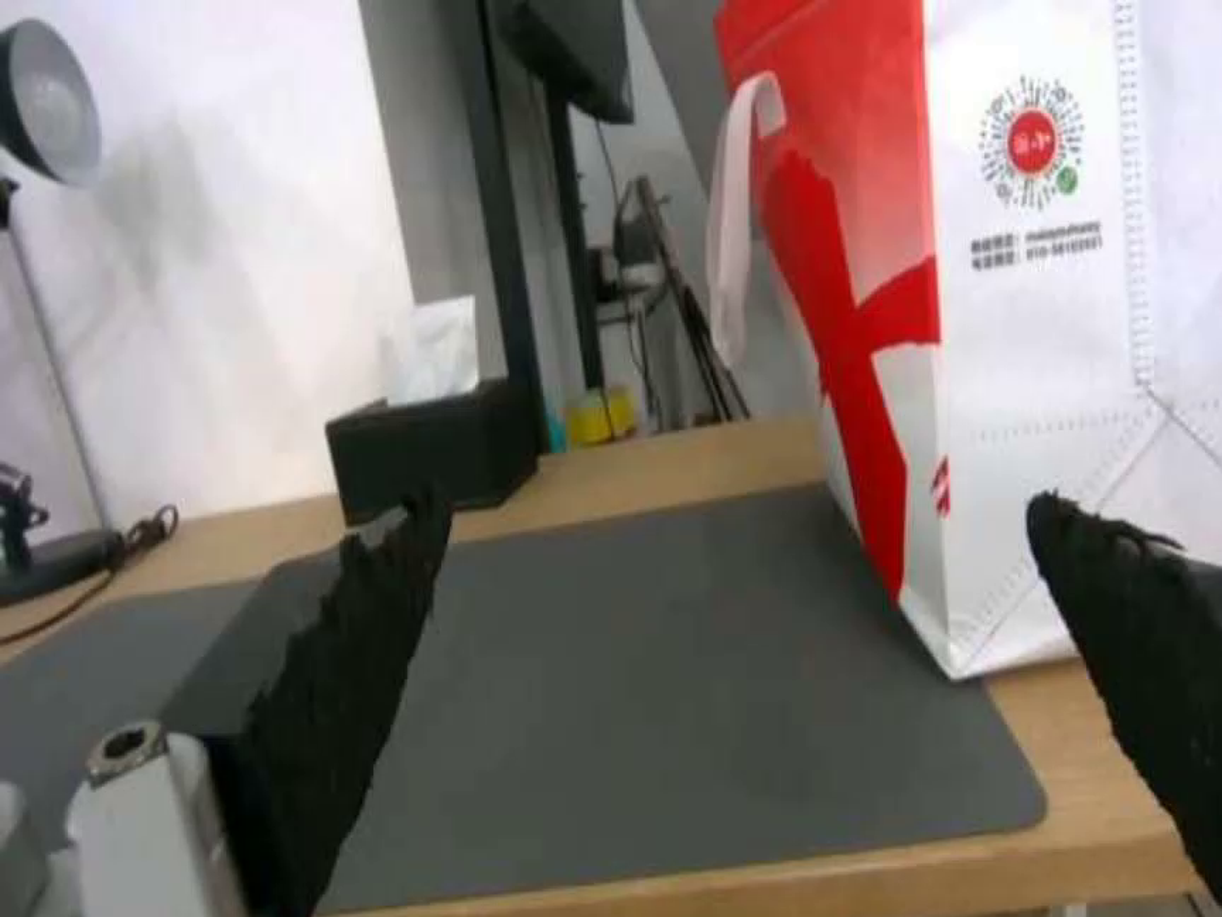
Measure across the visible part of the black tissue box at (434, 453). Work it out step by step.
Physical size ≈ 23.3 cm
Endpoints: (335, 473), (536, 434)
Apparent size = sqrt((536 - 335)^2 + (473 - 434)^2) = 205 px
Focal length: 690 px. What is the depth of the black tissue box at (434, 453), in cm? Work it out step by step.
Distance = focal length * physical size / apparent size = 690 * 23.3 / 205 = 78.4 cm
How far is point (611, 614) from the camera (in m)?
0.502
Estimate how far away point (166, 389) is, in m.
0.964
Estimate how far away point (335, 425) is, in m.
0.779
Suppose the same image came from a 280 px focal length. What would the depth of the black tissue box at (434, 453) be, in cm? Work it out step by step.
Distance = focal length * physical size / apparent size = 280 * 23.3 / 205 = 31.8 cm
